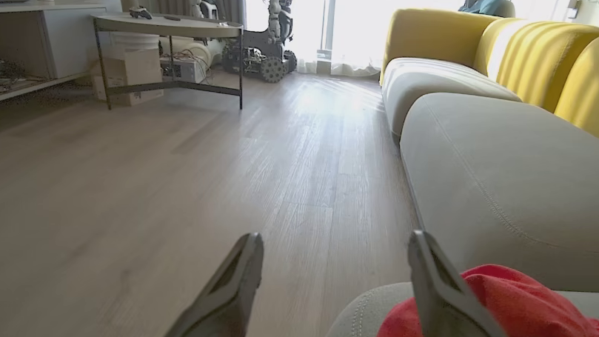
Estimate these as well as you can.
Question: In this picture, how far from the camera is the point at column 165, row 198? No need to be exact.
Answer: approx. 1297 millimetres

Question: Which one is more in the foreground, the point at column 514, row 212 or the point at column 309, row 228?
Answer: the point at column 514, row 212

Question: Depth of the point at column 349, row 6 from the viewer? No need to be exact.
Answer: approx. 3654 millimetres

